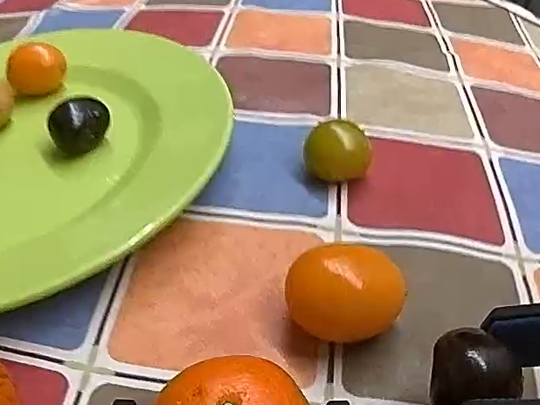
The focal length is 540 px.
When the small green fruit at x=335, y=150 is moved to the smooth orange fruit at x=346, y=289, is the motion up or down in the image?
down

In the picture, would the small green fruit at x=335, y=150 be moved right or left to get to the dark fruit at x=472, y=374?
right

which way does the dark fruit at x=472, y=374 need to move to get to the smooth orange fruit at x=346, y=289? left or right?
left

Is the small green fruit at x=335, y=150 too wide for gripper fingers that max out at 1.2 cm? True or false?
true

